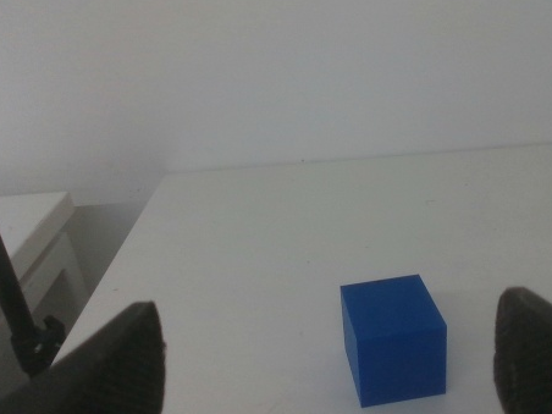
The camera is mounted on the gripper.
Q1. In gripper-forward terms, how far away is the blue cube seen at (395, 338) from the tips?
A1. Along the gripper's pointing direction, the blue cube seen at (395, 338) lies ahead of the fingertips by 0.142 m.

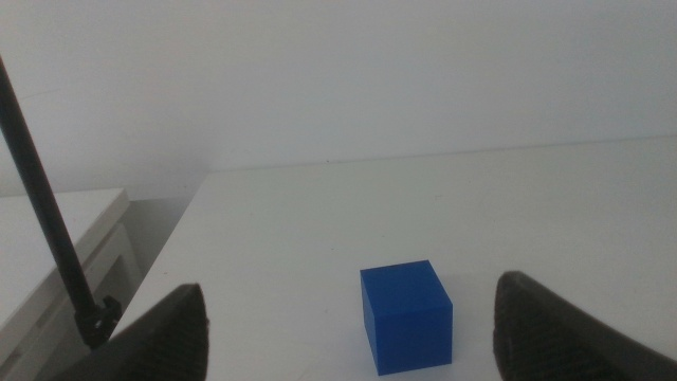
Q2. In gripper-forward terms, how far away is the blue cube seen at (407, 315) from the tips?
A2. Along the gripper's pointing direction, the blue cube seen at (407, 315) lies ahead of the fingertips by 0.142 m.

